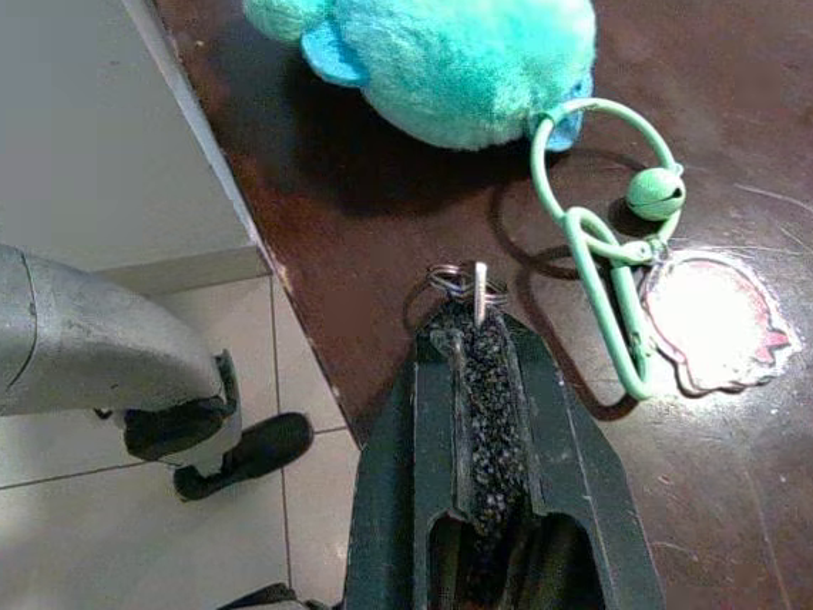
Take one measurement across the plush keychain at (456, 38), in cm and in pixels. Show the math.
True size ≈ 8.0 cm
Edges: (269, 38), (595, 38)
Apparent size = 595 - 269 = 326 px
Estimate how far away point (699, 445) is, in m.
0.126
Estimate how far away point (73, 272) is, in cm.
37.8
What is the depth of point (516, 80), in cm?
13.2
